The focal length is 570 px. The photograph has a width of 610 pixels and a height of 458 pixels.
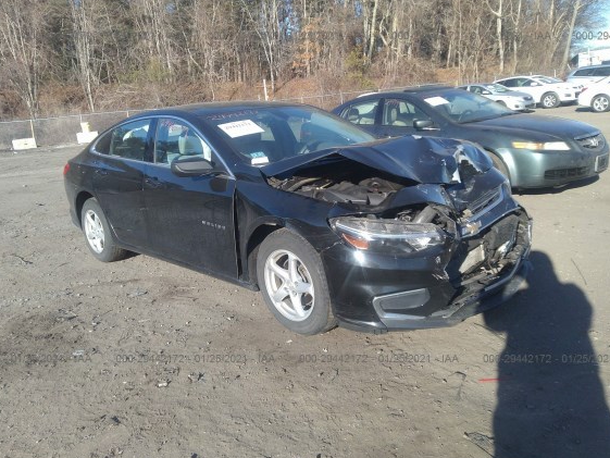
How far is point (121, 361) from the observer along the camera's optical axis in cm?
396

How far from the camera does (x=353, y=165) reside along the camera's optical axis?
4.23 m

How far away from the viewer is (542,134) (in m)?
7.48

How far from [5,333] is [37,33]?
37481 mm

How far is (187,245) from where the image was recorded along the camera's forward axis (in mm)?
4812

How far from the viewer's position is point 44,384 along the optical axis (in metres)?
3.70

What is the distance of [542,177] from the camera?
7363 mm

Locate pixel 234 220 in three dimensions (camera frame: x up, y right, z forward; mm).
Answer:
(65, -533, 4278)

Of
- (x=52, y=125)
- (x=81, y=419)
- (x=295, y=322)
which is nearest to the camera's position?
(x=81, y=419)

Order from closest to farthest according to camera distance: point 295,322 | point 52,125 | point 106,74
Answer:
1. point 295,322
2. point 52,125
3. point 106,74

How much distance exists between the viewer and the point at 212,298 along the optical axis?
4982mm

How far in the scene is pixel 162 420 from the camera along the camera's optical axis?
3.24m

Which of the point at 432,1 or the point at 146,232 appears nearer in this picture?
the point at 146,232

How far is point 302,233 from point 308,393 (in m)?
1.02

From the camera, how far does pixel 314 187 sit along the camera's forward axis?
417 centimetres

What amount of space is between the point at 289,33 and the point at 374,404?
42.7m

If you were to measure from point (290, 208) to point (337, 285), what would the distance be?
2.08 ft

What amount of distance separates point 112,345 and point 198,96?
34.9 m

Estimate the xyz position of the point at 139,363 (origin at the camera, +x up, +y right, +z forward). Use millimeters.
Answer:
(-931, -1142, 3914)

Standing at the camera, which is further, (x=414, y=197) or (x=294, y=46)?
(x=294, y=46)

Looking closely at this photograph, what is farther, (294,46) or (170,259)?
(294,46)

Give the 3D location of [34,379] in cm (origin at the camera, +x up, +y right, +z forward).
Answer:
(-100, -181, 378)

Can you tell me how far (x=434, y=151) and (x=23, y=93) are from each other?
36.5m
